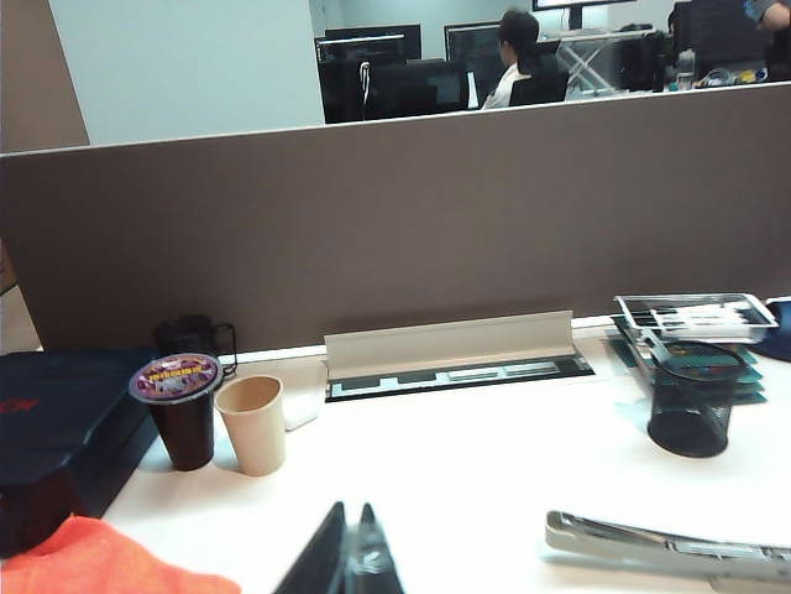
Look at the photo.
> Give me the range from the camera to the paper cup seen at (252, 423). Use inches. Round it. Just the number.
23
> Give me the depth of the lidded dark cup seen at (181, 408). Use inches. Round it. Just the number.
23
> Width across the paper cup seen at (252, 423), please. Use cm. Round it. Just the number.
6
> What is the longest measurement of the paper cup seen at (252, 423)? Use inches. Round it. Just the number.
4
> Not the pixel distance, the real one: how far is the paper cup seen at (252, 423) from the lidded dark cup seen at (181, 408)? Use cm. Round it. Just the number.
8
